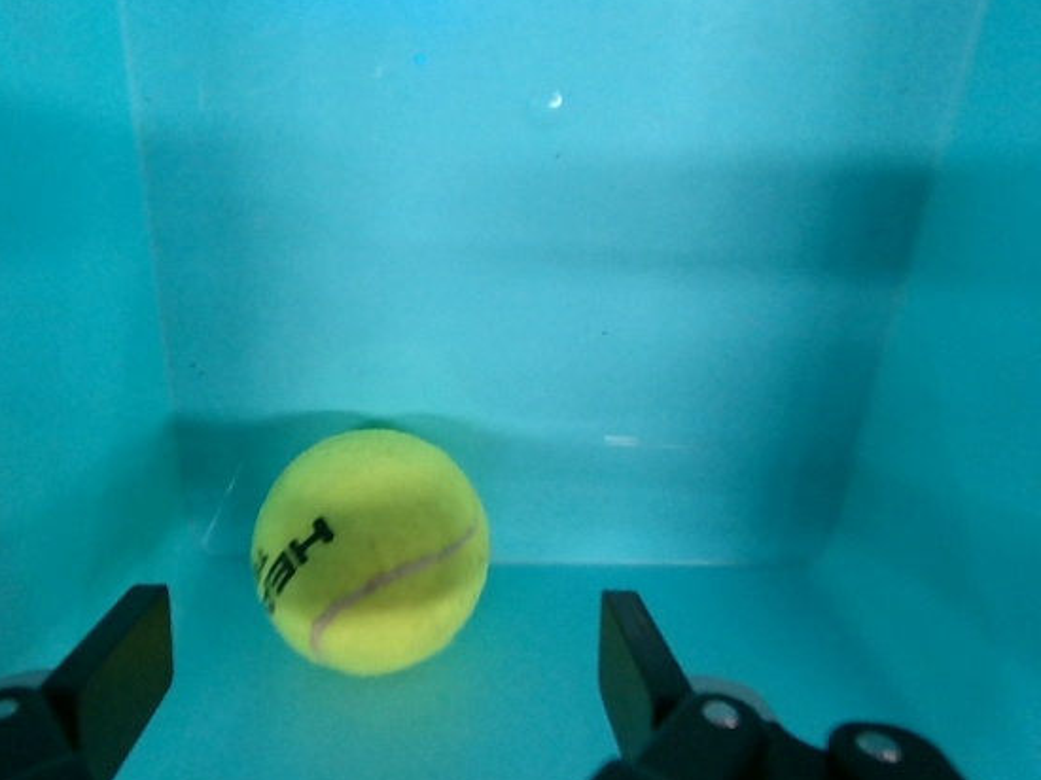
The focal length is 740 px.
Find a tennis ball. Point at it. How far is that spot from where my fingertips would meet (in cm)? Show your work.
Where the fingertips would meet: at (391, 606), depth ≈ 16.4 cm
Tennis ball: at (373, 551), depth ≈ 18.6 cm
Forward = object depth - fingertip depth = 18.6 - 16.4 = 2.2 cm
Right of the fingertips ≈ -0.6 cm
Down from the fingertips ≈ -0.6 cm
Straight-line distance = √(forward² + right² + down²) = √(2.2² + (-0.6)² + (-0.6)²) = 2.4 cm
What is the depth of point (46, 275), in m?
0.157
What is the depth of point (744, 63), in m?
0.188
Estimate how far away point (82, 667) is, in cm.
11.8
